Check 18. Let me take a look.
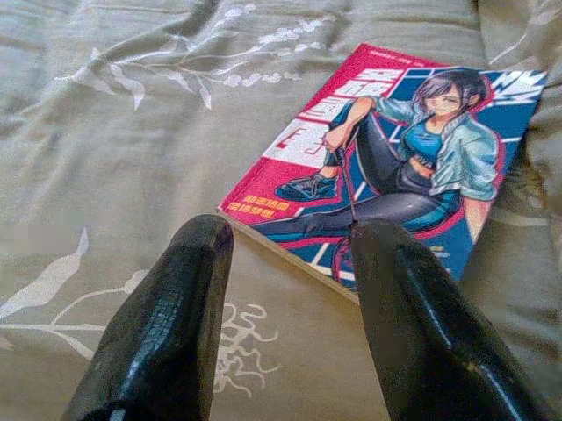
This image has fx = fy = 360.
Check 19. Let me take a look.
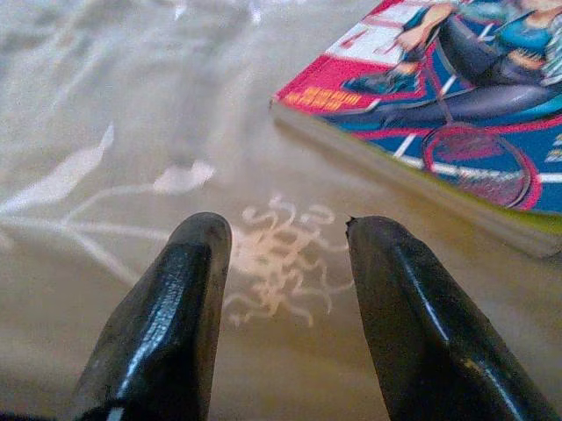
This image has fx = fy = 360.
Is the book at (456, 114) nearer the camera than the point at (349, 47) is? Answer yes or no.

yes

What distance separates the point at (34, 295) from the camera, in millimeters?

141 millimeters

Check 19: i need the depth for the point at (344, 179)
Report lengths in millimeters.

141 millimeters

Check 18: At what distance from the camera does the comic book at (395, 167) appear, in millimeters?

196 millimeters

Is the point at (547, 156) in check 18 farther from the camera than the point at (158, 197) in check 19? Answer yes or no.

yes

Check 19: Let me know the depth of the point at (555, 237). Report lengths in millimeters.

115 millimeters

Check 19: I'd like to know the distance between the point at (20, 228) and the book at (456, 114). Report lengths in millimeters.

184 millimeters

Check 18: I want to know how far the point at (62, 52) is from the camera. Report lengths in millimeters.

258 millimeters

